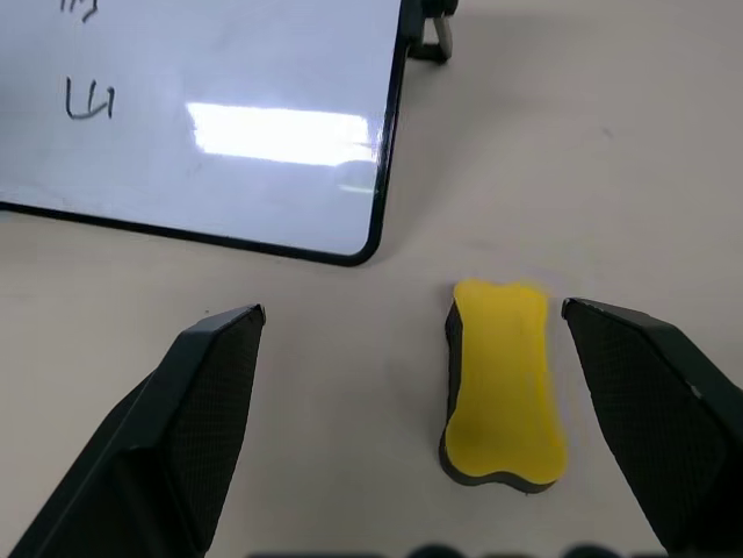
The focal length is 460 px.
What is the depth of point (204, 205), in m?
0.189
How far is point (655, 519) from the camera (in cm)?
7.1
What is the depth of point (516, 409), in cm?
14.3
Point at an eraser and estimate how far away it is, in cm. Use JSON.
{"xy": [502, 385], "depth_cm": 14.7}
